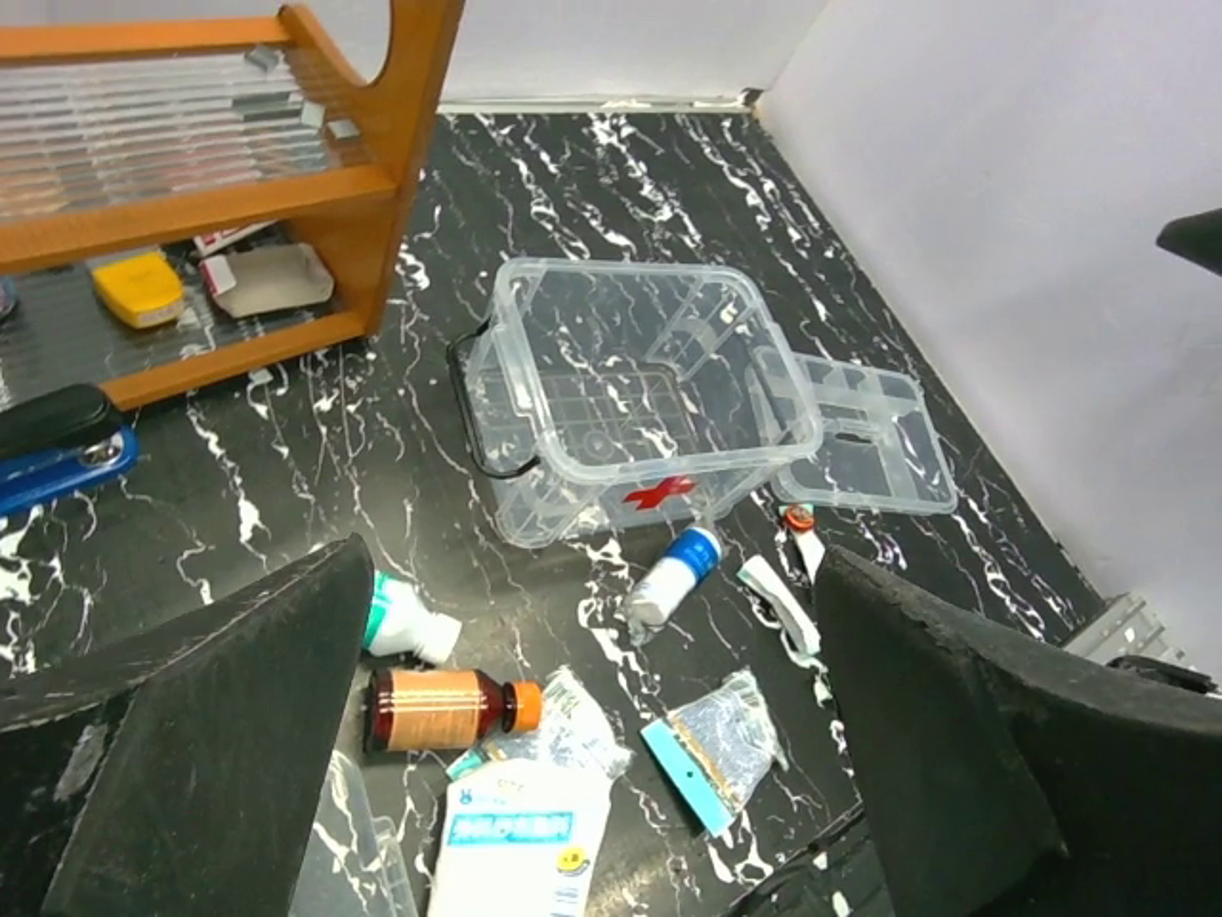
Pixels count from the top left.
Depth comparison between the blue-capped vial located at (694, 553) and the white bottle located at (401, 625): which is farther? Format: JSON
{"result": "blue-capped vial"}

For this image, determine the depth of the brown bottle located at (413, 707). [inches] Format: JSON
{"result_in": 16.1}

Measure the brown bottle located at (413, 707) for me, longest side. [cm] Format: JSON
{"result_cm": 10.0}

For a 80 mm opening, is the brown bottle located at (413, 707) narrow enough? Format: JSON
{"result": true}

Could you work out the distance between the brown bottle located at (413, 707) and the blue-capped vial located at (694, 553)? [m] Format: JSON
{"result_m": 0.231}

